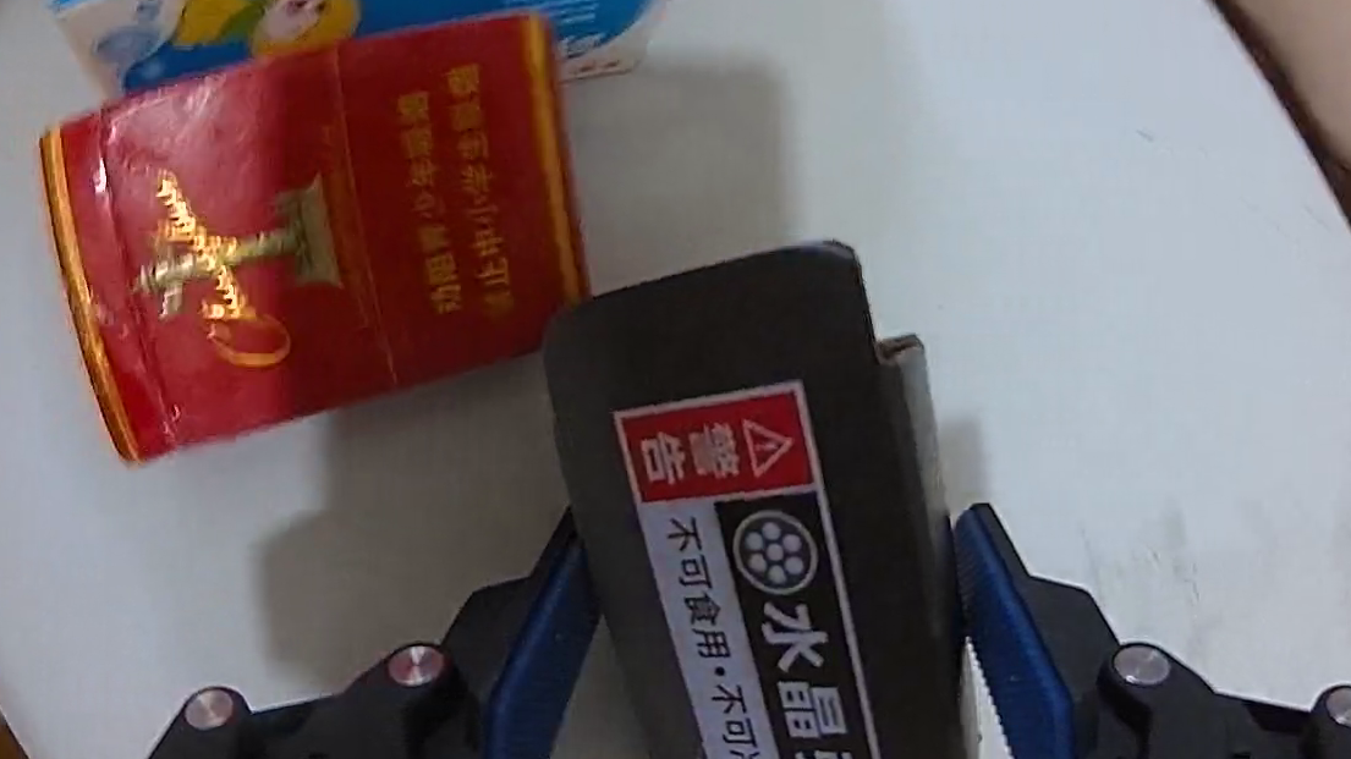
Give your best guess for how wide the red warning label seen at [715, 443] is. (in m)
0.013 metres

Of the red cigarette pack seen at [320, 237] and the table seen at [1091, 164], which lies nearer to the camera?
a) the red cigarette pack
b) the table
a) the red cigarette pack

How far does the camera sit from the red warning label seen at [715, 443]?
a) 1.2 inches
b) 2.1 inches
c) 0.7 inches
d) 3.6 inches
d) 3.6 inches

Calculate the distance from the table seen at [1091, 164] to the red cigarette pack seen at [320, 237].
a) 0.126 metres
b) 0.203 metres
b) 0.203 metres

